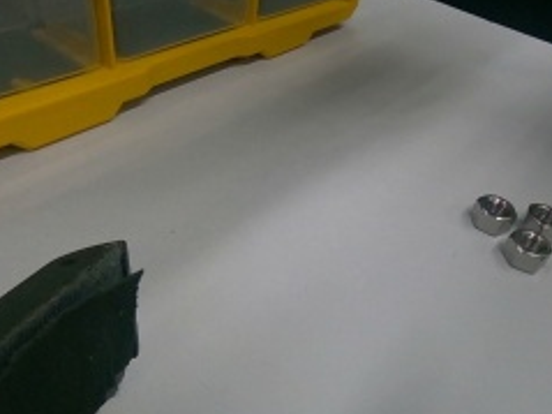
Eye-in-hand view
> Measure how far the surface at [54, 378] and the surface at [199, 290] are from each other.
14.6 cm
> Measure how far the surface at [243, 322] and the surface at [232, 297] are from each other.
1.4 cm
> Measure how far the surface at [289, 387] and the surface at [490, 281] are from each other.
11.8 cm
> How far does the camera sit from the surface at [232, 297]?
21.5 cm
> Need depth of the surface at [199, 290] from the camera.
21.7 cm
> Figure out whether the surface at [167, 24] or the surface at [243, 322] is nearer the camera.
The surface at [243, 322]
